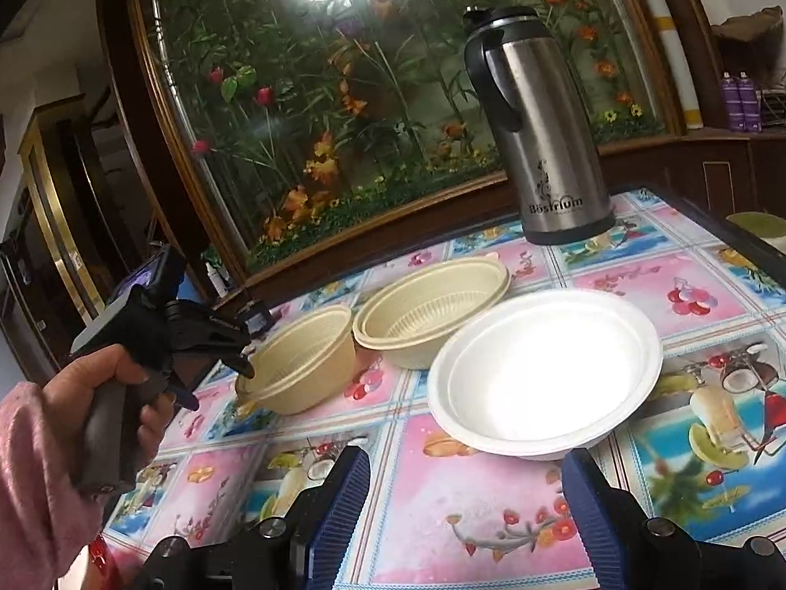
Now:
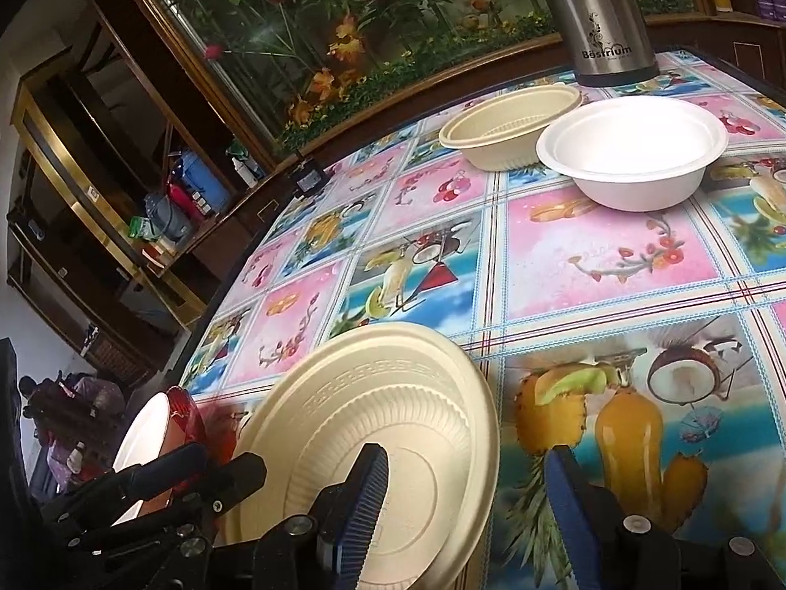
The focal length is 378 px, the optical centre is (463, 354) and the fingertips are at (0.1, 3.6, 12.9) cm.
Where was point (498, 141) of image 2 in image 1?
[403, 346]
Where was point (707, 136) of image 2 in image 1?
[637, 355]
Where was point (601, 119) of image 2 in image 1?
[512, 329]
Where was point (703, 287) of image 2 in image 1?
[589, 576]
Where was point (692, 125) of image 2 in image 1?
[622, 335]
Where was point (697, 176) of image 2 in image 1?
[612, 423]
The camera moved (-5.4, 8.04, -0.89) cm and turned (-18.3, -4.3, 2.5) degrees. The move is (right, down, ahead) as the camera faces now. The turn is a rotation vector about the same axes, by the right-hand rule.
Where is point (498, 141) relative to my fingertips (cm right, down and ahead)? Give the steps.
Same point in image 1: (403, 346)
Lens distortion: too large to triangulate
Depth ≈ 26.9 cm
Right of the camera ≈ 2.8 cm
Down from the camera ≈ -17.1 cm
Offset = (right, down, depth) - fingertips = (2.8, -17.1, 26.9) - (0.1, 3.6, 12.9) = (2.7, -20.7, 14.0) cm
Between the fingers? no
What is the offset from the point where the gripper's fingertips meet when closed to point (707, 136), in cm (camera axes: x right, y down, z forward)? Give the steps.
Same point in image 1: (637, 355)
Lens distortion: too large to triangulate
Depth ≈ 17.8 cm
Right of the camera ≈ 16.0 cm
Down from the camera ≈ -14.3 cm
Offset = (right, down, depth) - fingertips = (16.0, -14.3, 17.8) - (0.1, 3.6, 12.9) = (15.9, -17.9, 4.9) cm
Between the fingers? no
